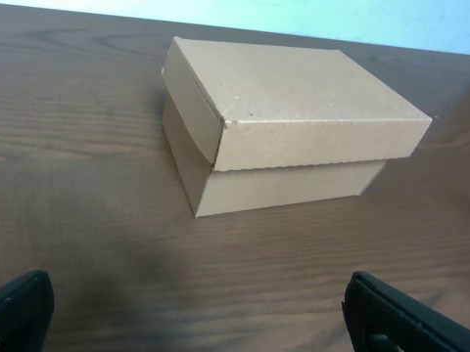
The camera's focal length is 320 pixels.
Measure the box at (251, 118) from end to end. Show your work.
True span ≈ 22.9 cm
Edges: (165, 130), (403, 97)
Span in the image = √((403 − 165)² + (130 − 97)²) = 240 px
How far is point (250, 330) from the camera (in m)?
0.223
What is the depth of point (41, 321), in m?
0.091
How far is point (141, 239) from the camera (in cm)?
25.6
